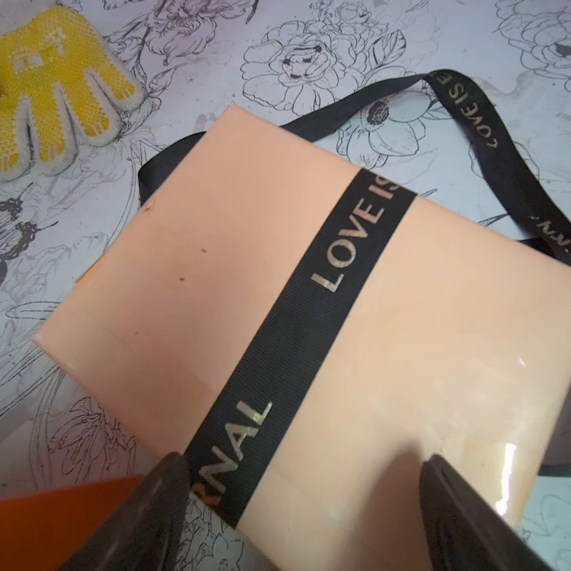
Image vertical correction to aim the jaws at the black ribbon at (324, 315) = up
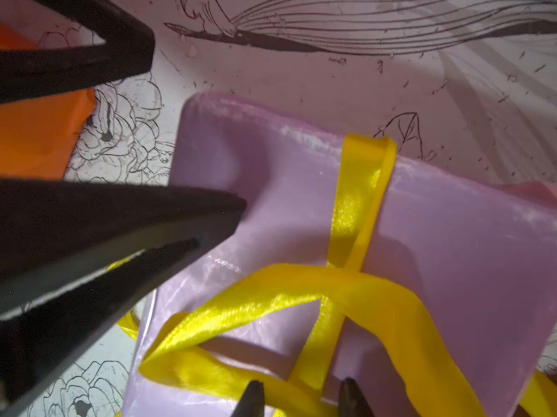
Image vertical correction to aim the jaws at the loose yellow ribbon at (251, 305) = up
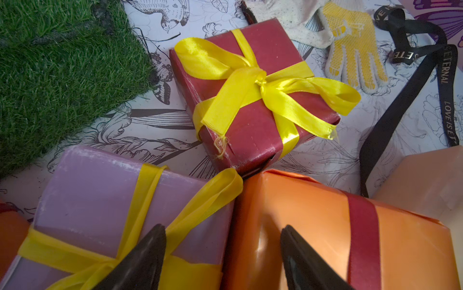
Image vertical correction to aim the jaws at the dark red box at (262, 39) = up
